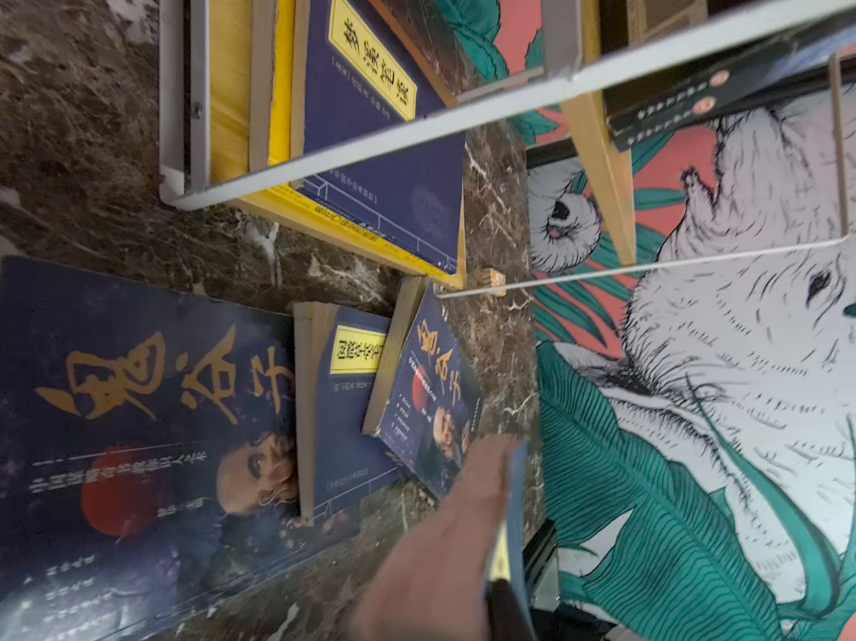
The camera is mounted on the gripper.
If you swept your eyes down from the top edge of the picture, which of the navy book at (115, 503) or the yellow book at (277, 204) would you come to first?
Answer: the yellow book
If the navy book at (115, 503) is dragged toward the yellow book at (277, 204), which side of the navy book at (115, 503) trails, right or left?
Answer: left
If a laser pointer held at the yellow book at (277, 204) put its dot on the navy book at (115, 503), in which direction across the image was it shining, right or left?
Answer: left
